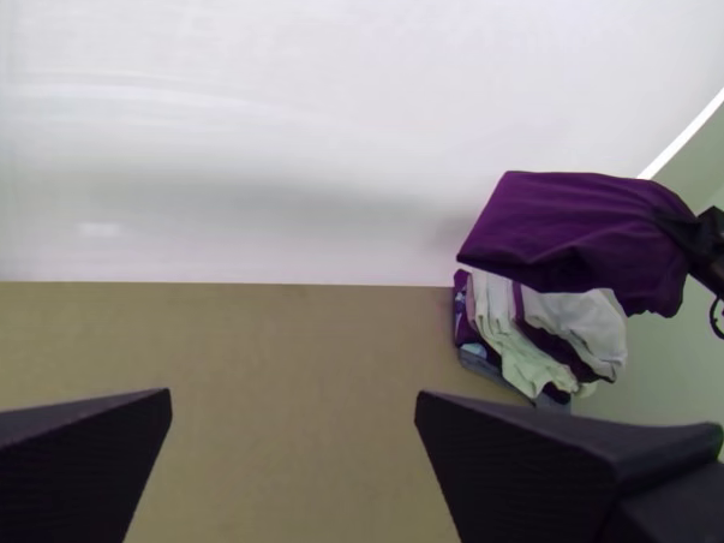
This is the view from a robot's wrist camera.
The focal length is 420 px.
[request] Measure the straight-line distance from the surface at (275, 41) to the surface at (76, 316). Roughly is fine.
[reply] ~38 cm
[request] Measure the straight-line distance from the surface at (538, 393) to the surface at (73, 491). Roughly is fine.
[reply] ~77 cm
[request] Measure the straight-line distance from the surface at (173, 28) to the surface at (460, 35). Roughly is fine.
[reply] ~31 cm
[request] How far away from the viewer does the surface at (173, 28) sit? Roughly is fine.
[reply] ~29 cm
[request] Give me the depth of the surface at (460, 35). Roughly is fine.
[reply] ~41 cm
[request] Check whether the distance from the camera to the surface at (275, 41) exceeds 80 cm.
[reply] no
